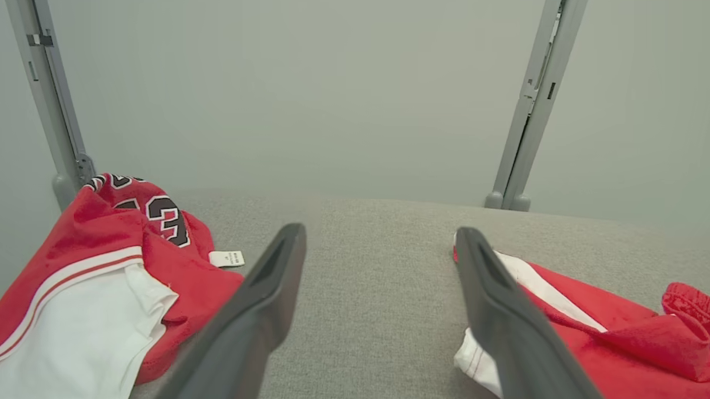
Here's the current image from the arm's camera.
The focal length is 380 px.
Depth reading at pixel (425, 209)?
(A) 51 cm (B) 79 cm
(A) 51 cm
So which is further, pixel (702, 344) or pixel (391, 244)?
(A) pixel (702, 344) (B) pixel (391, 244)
(B) pixel (391, 244)
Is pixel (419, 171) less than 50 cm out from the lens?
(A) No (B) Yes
(A) No
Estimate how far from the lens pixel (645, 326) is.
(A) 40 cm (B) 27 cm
(B) 27 cm
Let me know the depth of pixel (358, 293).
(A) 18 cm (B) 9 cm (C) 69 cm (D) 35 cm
(D) 35 cm
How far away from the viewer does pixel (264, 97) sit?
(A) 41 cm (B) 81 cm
(B) 81 cm
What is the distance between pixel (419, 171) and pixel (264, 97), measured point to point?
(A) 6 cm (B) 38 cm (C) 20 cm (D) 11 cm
(B) 38 cm
